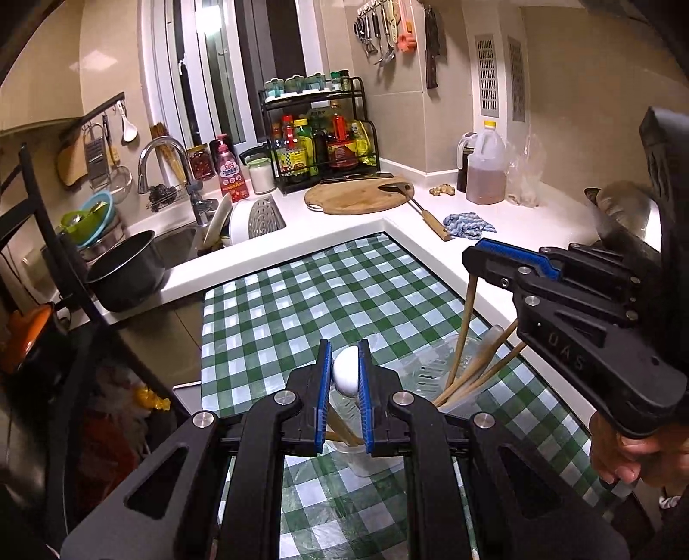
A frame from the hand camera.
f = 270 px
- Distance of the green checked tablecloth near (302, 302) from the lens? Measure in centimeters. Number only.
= 51.6
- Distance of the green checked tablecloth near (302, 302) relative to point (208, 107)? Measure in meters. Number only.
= 0.985
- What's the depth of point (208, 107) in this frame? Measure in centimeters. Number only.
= 84.3
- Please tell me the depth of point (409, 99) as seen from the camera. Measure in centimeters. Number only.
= 66.9
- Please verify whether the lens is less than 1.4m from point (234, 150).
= Yes.
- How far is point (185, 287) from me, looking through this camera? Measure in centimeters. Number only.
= 55.0
